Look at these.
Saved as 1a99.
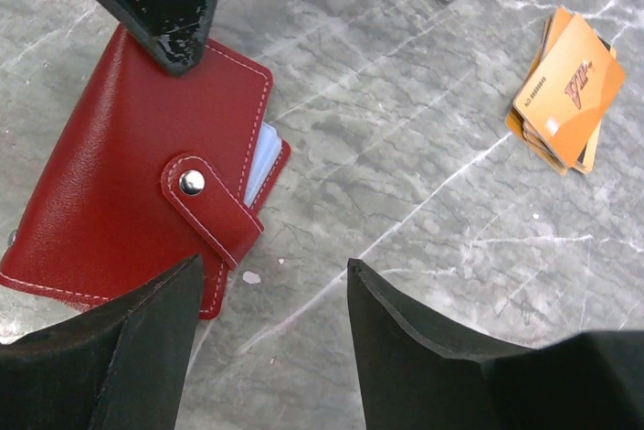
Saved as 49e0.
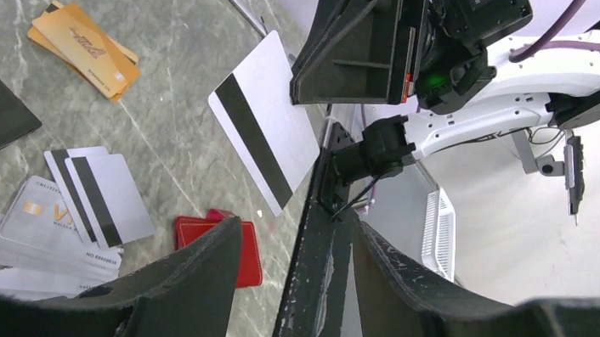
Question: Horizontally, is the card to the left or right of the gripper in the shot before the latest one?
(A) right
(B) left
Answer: A

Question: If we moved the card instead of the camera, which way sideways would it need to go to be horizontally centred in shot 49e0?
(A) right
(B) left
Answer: A

